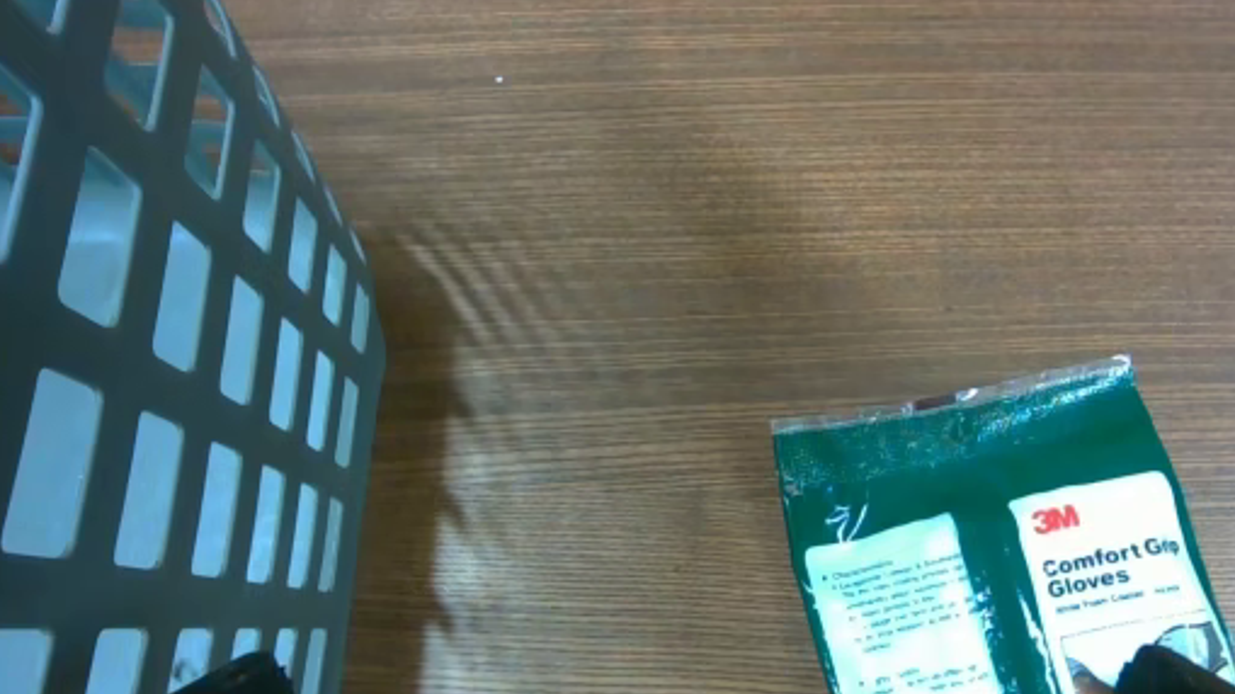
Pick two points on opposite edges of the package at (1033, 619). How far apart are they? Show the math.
Physical size ≈ 13.0 cm
Edge pixels: (821, 659), (1210, 587)
Size in pixels = √((1210 - 821)² + (659 - 587)²) = 396 px
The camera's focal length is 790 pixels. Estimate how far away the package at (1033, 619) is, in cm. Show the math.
Distance from the camera = focal length · physical size / size in pixels = 790 · 13.0 / 396 = 25.9 cm
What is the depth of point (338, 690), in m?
0.256
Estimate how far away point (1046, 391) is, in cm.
28.4
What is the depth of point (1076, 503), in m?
0.264
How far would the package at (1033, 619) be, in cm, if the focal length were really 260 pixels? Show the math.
Distance from the camera = focal length · physical size / size in pixels = 260 · 13.0 / 396 = 8.5 cm
